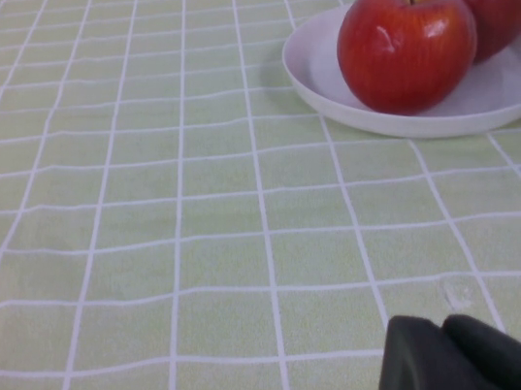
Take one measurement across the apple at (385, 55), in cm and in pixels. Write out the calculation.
Real size ≈ 7.9 cm
Endpoints: (337, 55), (474, 55)
Size in the image = 474 − 337 = 137 px
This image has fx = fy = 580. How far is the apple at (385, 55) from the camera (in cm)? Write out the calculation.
Distance from the camera = focal length × real size / size in the image = 580 × 7.9 / 137 = 33.4 cm
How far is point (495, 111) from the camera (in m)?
0.336
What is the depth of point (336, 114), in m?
0.368
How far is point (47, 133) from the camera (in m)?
0.406
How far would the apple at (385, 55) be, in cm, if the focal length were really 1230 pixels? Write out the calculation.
Distance from the camera = focal length × real size / size in the image = 1230 × 7.9 / 137 = 70.9 cm
